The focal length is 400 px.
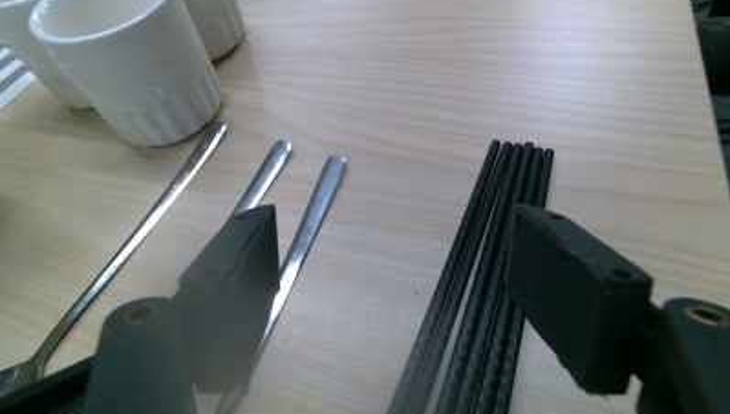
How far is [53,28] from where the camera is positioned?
0.175 meters

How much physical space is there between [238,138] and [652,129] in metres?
0.207

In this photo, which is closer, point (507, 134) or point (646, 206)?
point (646, 206)

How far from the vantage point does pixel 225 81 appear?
9.54 inches

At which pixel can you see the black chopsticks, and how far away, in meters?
(482,290), 0.153 meters

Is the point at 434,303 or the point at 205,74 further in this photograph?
the point at 205,74

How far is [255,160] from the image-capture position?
20.4cm

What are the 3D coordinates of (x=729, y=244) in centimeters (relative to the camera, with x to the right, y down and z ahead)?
(14.2, 1.5, 15.7)

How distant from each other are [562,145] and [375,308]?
0.119 metres

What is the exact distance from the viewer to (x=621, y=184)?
0.176 metres

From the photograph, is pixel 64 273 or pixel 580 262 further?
pixel 64 273

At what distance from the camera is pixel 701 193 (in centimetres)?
17.0

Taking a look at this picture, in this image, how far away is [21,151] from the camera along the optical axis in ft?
0.738

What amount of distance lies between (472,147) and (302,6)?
0.173 metres

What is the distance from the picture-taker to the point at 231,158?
0.677 ft

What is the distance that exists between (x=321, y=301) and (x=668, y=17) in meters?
0.260

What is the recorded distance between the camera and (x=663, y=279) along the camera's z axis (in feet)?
0.497

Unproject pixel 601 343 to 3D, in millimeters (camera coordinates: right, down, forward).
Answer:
(40, 23, 68)
